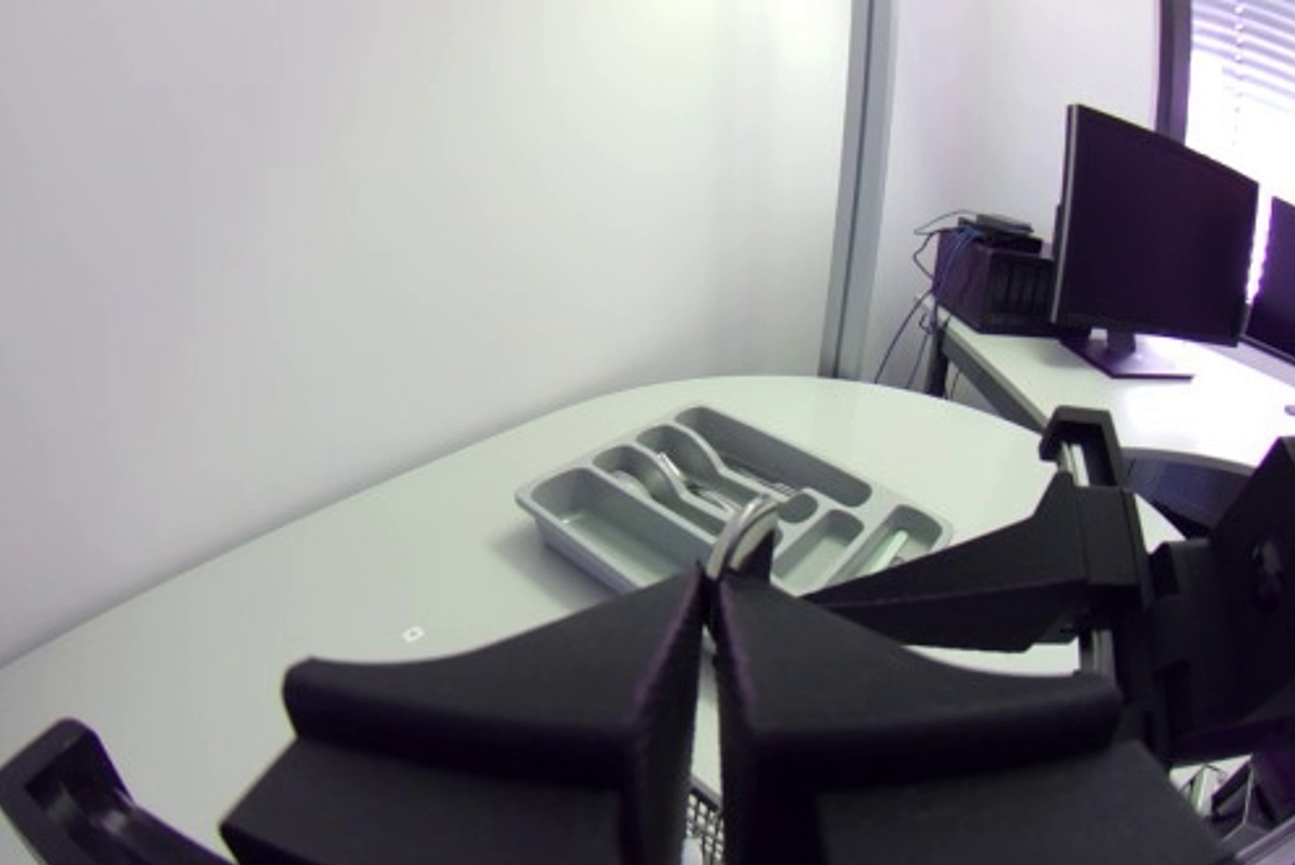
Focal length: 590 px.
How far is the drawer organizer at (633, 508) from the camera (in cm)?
60.5
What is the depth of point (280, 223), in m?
0.470
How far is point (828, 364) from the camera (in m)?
1.003
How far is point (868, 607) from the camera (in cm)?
12.8
